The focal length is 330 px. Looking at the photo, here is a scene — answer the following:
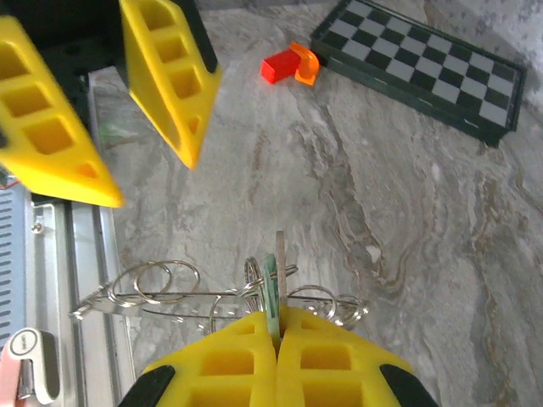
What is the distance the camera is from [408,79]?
525 mm

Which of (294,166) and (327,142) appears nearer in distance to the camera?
(294,166)

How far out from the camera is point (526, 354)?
0.37 metres

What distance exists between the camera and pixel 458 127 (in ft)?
1.76

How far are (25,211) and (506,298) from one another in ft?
1.91

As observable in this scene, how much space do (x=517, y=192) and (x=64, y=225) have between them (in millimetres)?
619

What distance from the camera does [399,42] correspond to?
572 mm

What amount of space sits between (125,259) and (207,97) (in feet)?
0.96

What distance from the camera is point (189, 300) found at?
353 millimetres

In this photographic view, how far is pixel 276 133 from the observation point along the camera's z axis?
0.48 m

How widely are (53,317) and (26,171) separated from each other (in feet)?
0.96

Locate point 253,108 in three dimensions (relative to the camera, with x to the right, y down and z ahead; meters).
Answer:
(-0.029, -0.146, 0.503)

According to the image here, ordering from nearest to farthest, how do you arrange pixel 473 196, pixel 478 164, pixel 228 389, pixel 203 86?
pixel 228 389
pixel 203 86
pixel 473 196
pixel 478 164

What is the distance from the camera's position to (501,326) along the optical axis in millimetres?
385

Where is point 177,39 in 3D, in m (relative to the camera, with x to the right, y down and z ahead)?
(-0.036, -0.062, 0.124)

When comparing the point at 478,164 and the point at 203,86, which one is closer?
the point at 203,86

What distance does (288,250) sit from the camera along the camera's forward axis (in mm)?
395

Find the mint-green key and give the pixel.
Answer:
[270,292]
